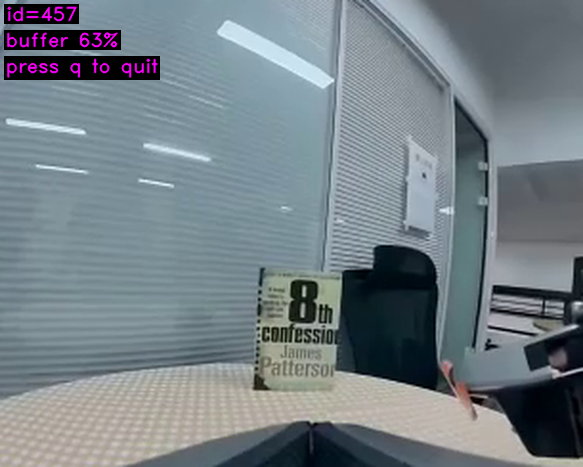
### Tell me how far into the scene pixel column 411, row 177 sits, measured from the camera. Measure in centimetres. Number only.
142.7

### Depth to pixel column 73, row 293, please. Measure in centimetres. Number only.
56.9

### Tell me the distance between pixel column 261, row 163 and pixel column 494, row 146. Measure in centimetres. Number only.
257.0

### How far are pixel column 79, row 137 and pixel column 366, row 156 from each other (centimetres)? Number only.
102.7

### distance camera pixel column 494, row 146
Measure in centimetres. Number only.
240.0

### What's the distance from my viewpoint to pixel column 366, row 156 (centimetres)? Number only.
122.2

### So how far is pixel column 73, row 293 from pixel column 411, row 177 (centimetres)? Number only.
147.0

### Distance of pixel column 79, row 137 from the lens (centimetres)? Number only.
59.9

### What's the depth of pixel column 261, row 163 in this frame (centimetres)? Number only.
90.4

